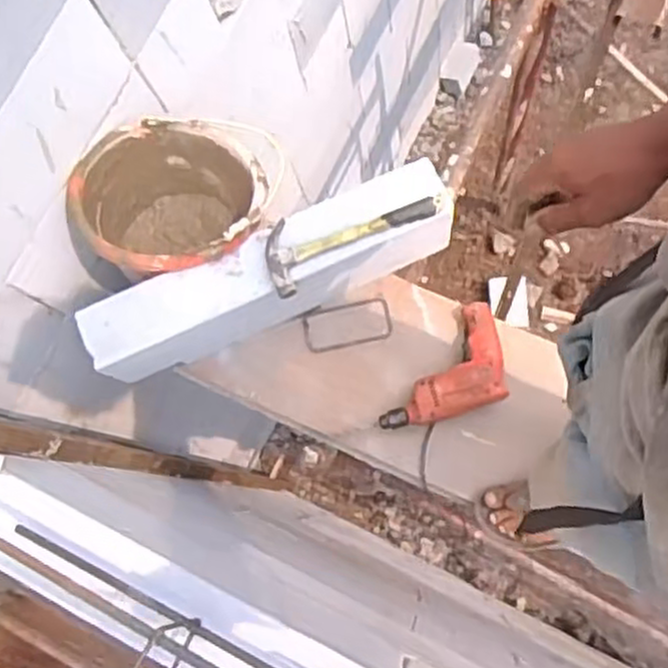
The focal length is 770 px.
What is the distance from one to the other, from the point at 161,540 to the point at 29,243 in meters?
0.488

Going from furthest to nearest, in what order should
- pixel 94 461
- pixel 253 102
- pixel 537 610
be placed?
pixel 537 610 → pixel 253 102 → pixel 94 461

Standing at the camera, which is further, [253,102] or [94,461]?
[253,102]

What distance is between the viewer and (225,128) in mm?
1198

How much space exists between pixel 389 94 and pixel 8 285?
5.495 feet

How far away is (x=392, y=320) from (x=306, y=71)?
0.789 metres

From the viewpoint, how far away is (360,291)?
1.309 m

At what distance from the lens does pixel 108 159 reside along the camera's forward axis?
1.198 m

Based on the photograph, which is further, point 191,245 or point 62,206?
point 191,245

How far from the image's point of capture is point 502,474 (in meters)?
1.268

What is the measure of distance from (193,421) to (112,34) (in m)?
1.347

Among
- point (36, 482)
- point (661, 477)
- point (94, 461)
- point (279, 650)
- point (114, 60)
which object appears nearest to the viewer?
point (661, 477)

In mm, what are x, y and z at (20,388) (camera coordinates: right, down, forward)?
(-515, 88, 1277)

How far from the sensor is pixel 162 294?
1150mm

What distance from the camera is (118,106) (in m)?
1.190

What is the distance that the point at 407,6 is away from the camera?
7.551ft

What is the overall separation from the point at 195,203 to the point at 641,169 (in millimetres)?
934

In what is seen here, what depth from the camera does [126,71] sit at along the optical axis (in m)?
1.178

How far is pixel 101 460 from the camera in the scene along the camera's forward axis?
49.92 inches

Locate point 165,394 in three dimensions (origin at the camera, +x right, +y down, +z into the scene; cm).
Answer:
(-46.7, 16.5, 215.1)

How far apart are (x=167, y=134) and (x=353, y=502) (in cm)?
192.6

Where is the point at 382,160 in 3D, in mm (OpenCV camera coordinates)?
(168, -605, 2663)

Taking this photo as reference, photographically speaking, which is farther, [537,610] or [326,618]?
[537,610]
